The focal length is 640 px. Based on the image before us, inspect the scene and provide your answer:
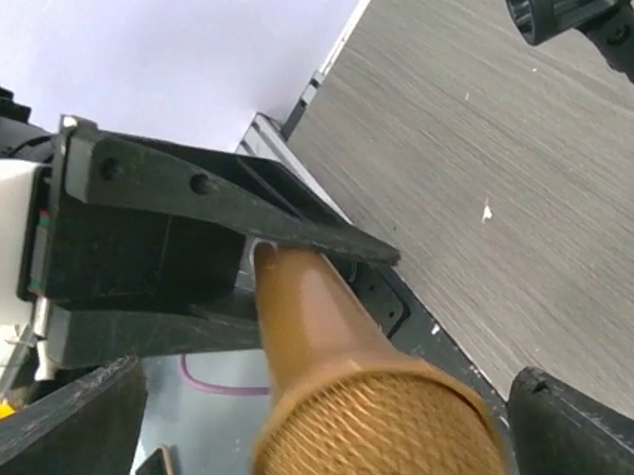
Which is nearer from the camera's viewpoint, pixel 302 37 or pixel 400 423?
pixel 400 423

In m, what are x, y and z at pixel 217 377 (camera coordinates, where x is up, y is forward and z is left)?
(-0.173, 0.782, 0.121)

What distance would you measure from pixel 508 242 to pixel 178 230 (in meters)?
0.343

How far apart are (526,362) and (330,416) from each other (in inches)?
16.51

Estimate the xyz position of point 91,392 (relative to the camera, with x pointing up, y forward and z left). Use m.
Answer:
(-0.029, 0.118, 0.042)

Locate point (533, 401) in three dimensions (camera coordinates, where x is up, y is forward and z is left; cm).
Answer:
(-3.2, 12.1, -4.2)

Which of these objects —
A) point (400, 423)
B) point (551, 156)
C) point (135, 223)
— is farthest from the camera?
point (551, 156)

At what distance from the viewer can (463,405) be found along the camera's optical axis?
10.9 centimetres

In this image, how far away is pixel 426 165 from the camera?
24.37 inches

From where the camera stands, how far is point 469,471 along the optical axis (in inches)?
3.67

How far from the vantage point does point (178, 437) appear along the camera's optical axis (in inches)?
31.99

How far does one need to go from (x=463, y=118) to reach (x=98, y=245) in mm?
441

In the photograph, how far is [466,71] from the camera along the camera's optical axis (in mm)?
612

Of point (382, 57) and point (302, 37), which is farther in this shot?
point (302, 37)

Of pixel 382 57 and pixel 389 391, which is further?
pixel 382 57

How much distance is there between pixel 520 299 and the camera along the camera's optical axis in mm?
501

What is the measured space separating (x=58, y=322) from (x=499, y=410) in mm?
370

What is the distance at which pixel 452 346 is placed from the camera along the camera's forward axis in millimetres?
539

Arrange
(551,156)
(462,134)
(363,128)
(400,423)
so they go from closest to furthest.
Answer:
(400,423)
(551,156)
(462,134)
(363,128)

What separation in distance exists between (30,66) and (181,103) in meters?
0.175

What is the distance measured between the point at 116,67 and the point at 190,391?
15.84 inches

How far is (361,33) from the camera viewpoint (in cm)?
75.5

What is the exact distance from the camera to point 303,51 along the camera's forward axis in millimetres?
847
